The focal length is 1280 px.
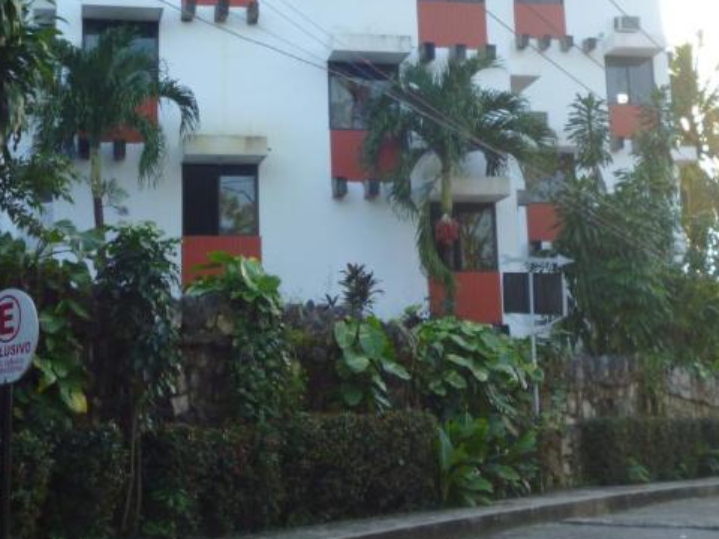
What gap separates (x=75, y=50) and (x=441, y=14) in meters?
9.33

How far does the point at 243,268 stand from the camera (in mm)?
13729

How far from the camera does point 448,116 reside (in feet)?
86.3

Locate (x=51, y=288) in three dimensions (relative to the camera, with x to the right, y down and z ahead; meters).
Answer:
(-2.76, 0.16, 11.58)

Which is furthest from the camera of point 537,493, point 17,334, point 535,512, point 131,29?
point 131,29

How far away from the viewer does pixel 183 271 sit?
2577 cm

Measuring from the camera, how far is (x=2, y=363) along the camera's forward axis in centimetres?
829

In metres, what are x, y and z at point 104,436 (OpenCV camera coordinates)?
(-2.12, 1.37, 10.79)

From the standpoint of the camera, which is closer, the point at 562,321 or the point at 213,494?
the point at 213,494

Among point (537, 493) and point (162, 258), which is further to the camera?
point (537, 493)

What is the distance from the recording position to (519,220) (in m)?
29.8

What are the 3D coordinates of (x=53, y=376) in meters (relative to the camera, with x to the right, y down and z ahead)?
(-2.59, 0.90, 10.98)

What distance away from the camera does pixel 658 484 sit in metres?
20.6

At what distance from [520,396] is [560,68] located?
16341 millimetres

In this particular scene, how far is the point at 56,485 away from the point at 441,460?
19.9 ft

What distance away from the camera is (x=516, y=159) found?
27142 mm

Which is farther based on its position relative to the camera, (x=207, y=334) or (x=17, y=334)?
(x=207, y=334)

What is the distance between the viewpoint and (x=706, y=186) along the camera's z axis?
3476 centimetres

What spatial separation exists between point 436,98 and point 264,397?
1413 centimetres

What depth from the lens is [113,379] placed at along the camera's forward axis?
11.9 m

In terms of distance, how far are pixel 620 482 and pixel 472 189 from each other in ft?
30.8

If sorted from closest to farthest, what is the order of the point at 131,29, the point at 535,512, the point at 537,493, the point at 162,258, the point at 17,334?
the point at 17,334 < the point at 162,258 < the point at 535,512 < the point at 537,493 < the point at 131,29

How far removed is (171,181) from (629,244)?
9.59 m
